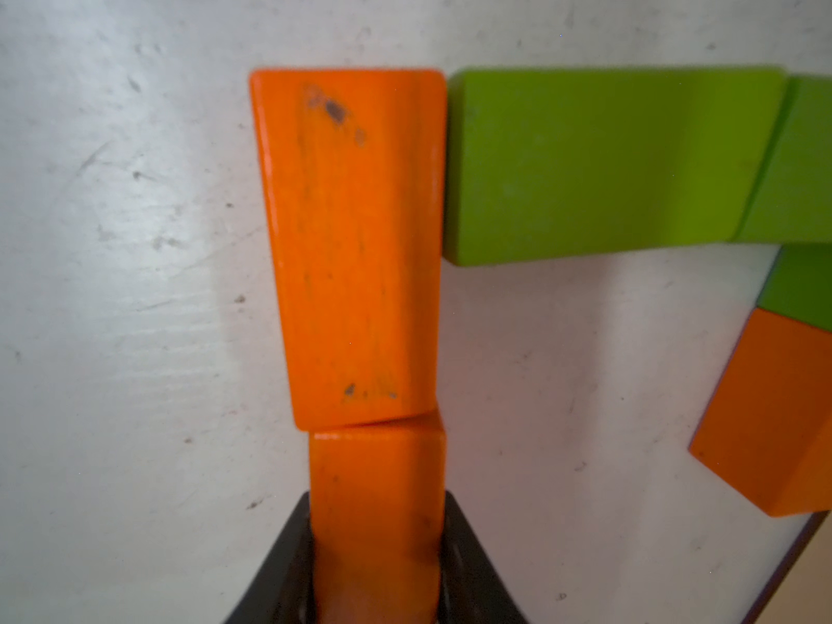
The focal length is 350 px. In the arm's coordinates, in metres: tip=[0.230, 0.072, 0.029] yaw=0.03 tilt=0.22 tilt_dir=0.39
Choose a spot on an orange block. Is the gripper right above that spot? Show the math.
Orange block: pixel (353, 243)
Spot straight below the gripper: (384, 510)
Gap right in the image ≈ -0.007 m
Gap up in the image ≈ 0.071 m
Image right, in the arm's axes = (cos(yaw), sin(yaw)) = (cos(0.03), sin(0.03)) = (1.000, 0.030)
Image up, in the arm's axes = (-sin(yaw), cos(yaw)) = (-0.030, 1.000)
Move = gap right × image right + gap up × image up = -0.007 × (1.000, 0.030) + 0.071 × (-0.030, 1.000) = (-0.009, 0.071) m
Target = tip + move = (0.230, 0.072) + (-0.009, 0.071) = (0.221, 0.143) m
Length of the move = √((-0.009)² + 0.071²) = 0.072 m
Lined up (within 0.02 m)? 0.072 ≥ 0.02, so no
